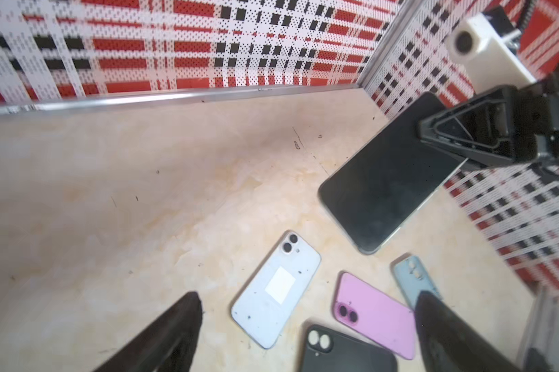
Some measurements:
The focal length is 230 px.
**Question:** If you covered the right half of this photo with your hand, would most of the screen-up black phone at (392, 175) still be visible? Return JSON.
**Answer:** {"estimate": "no"}

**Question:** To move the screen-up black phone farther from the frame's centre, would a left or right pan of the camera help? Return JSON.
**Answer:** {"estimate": "left"}

